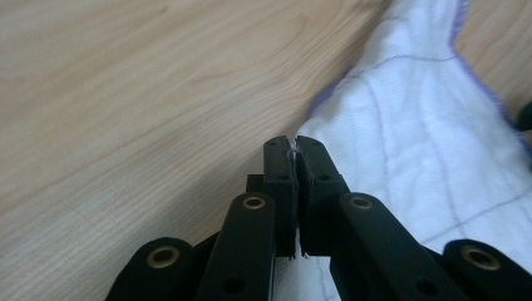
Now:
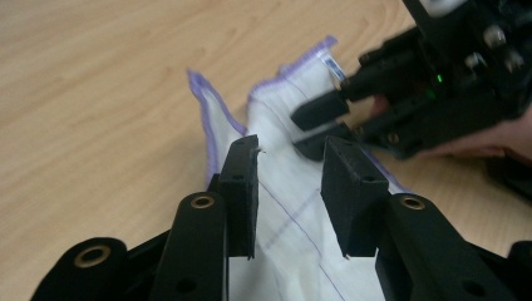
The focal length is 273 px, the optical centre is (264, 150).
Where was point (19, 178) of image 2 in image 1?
[140, 150]
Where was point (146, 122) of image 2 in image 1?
[287, 90]
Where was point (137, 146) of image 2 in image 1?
[282, 124]
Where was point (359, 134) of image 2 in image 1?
moved
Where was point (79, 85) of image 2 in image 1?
[192, 24]
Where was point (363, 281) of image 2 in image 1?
out of view
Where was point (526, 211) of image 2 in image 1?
out of view
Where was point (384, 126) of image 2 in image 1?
moved
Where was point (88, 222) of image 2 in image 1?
hidden
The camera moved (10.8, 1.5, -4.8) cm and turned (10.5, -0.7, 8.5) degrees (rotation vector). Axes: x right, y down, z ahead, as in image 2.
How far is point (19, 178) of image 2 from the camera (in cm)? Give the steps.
Match in image 1: (140, 150)
Lens distortion: small
With the camera's turn undone = (140, 150) rotated by (-10.5, 0.7, -8.5) degrees = (146, 219)
Shift in x = 146 - 19 = 127 px
Pixels from centre = 146 - 264 = -118 px
Depth = (focal length * move right - pixels from centre * move ahead) / shift = (273 * 10.8 - (-118) * (-4.8)) / 127 = (2948.4 - 566.4) / 127 = 2382 / 127 = 18.8 cm
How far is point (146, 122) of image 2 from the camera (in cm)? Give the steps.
Match in image 1: (287, 90)
Lens distortion: small
With the camera's turn undone = (287, 90) rotated by (-10.5, 0.7, -8.5) degrees = (285, 138)
Shift in x = 285 - 146 = 139 px
Pixels from centre = 285 - 264 = 21 px
Depth = (focal length * move right - pixels from centre * move ahead) / shift = (273 * 10.8 - 21 * (-4.8)) / 139 = (2948.4 - (-100.8)) / 139 = 3049.2 / 139 = 21.9 cm
